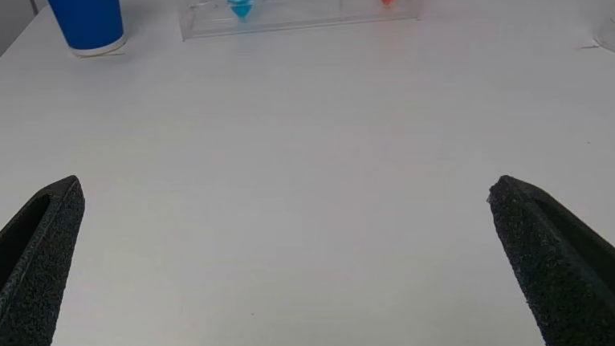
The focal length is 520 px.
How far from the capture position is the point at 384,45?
492 mm

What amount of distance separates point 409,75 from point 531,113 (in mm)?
100

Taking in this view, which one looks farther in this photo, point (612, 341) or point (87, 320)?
point (87, 320)

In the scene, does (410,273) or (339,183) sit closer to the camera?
(410,273)

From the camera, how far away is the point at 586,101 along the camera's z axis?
0.400m

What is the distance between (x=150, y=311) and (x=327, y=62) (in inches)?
11.32

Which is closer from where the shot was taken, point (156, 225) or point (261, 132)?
point (156, 225)

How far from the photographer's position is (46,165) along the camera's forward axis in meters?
0.363

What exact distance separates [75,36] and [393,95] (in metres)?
0.316

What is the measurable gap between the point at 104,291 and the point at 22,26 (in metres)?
0.595

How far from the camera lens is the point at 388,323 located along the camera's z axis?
250mm

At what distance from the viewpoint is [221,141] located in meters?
0.378

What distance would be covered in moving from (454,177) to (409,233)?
6.0 cm

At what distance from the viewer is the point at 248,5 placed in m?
0.525

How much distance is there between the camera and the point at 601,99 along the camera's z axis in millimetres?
401

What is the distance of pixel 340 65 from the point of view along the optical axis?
1.524 feet

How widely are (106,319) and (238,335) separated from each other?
7.1 centimetres

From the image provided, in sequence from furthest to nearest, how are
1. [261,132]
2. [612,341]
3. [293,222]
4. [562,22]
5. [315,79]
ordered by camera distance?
[562,22], [315,79], [261,132], [293,222], [612,341]

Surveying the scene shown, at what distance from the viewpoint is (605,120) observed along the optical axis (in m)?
0.380

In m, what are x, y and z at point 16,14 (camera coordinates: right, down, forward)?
(-0.408, -0.224, 0.694)

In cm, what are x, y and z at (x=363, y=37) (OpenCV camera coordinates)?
(5.1, -12.7, 50.8)

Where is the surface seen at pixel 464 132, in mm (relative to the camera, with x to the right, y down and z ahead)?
(107, -27, 375)

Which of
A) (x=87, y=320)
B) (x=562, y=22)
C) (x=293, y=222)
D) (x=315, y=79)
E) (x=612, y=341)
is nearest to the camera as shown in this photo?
(x=612, y=341)
